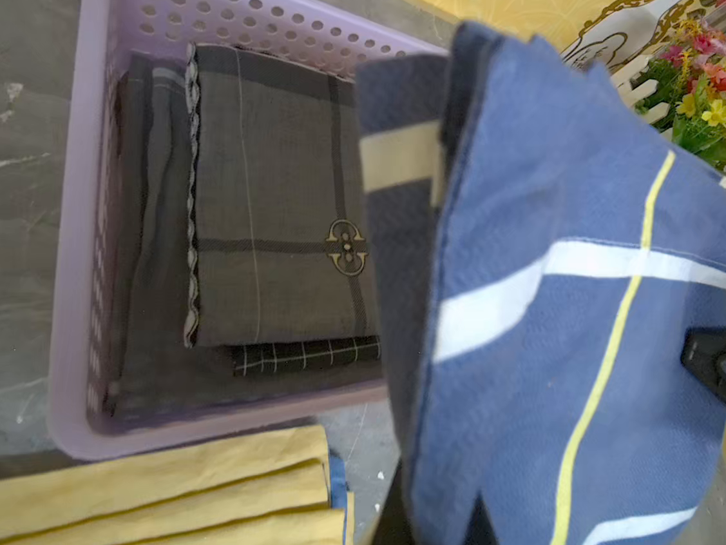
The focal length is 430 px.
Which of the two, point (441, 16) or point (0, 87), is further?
point (441, 16)

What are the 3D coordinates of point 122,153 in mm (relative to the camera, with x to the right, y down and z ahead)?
(-139, -68, 275)

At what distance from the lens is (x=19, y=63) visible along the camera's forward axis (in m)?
0.285

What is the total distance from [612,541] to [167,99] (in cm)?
32.4

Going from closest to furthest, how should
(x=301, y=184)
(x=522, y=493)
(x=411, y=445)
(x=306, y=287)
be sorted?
(x=411, y=445)
(x=522, y=493)
(x=306, y=287)
(x=301, y=184)

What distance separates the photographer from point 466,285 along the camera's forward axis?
3.03 inches

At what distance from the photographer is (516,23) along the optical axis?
1.888 feet

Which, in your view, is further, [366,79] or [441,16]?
[441,16]

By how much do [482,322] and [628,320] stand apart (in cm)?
10.8

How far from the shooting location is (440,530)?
0.073 metres

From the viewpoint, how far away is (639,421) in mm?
176

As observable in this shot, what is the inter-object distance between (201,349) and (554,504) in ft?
0.662

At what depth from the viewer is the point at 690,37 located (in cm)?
47.4

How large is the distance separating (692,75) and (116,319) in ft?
2.061

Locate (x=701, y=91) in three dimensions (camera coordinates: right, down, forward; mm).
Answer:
(391, -194, 430)

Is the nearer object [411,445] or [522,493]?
[411,445]

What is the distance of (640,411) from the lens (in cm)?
17.5

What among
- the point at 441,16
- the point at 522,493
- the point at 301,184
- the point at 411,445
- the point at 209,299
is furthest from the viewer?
the point at 441,16

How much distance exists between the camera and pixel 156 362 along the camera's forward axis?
260mm

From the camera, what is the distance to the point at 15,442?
9.58 inches

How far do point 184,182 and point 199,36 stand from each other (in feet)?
0.361

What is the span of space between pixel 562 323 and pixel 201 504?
0.718ft

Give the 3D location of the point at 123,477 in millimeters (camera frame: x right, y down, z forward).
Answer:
(-117, 95, 247)
